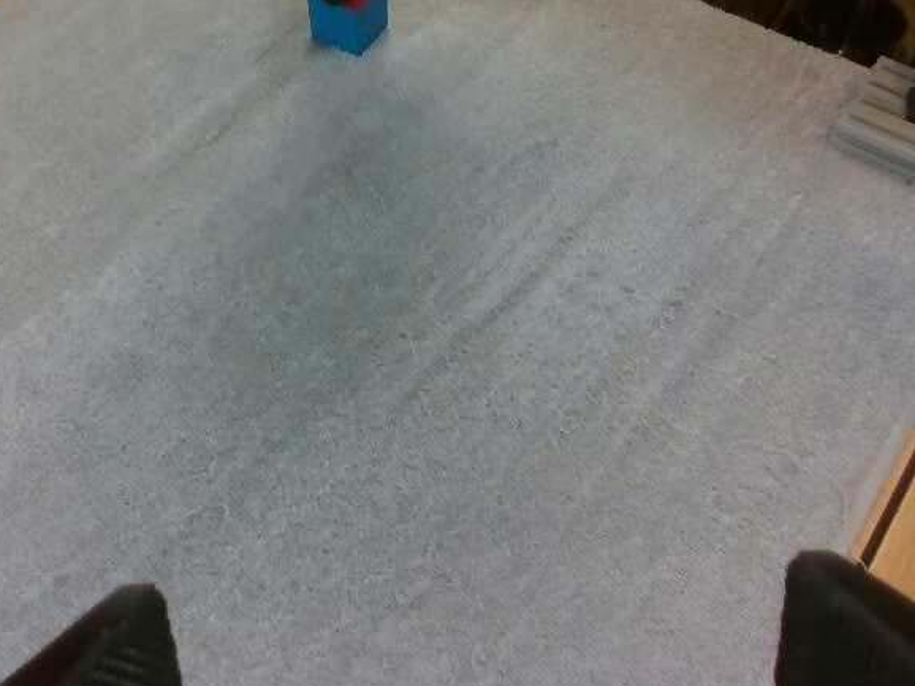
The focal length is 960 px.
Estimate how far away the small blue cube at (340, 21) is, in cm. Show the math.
Actual size: about 5.4 cm
Edges: (310, 25), (387, 17)
Size in pixels = sqrt((387 - 310)^2 + (25 - 17)^2) = 77 px
Depth = focal length * actual size / size in pixels = 960 * 5.4 / 77 = 67.3 cm
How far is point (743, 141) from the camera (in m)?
0.621
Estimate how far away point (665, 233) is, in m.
0.577
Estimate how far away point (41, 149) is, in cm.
62.0
